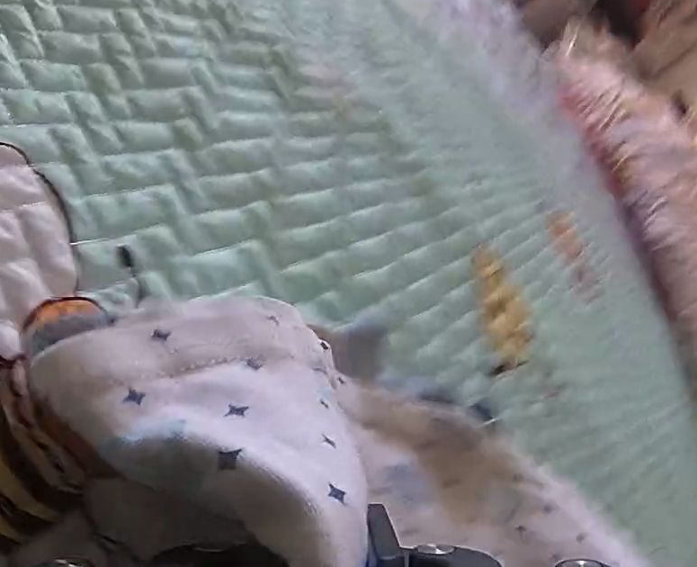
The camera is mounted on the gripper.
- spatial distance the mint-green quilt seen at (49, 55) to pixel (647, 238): 1.191m
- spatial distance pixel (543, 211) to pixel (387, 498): 0.507m
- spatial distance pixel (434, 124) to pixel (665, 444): 0.453m
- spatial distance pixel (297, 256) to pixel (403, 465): 0.095m
